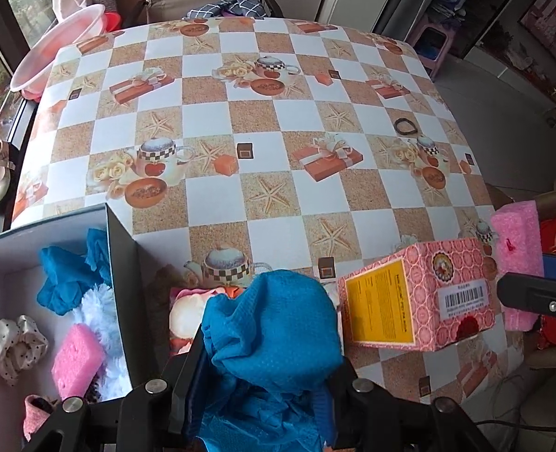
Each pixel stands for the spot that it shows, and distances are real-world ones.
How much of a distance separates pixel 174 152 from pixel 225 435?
0.326m

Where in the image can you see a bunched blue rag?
(270, 338)

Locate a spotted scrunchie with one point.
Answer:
(15,347)

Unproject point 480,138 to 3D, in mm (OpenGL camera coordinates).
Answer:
(1281, 595, -1414)

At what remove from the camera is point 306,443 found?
96 mm

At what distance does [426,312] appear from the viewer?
0.172 metres

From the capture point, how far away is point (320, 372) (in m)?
0.071

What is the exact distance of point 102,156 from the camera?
318 mm

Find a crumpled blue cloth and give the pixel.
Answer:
[67, 276]

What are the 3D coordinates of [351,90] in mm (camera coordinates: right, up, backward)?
(128, 236, -445)

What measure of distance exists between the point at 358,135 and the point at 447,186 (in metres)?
0.175

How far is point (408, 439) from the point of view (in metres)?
0.060

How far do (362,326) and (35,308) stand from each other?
0.366 m

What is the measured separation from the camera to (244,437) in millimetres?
91

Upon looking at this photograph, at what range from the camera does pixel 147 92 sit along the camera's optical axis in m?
0.366

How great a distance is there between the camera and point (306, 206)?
346 mm

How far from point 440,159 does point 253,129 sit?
323 millimetres

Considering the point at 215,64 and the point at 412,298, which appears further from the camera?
the point at 215,64

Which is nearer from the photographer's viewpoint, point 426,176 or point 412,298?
point 412,298

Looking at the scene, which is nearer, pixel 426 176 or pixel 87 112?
pixel 87 112
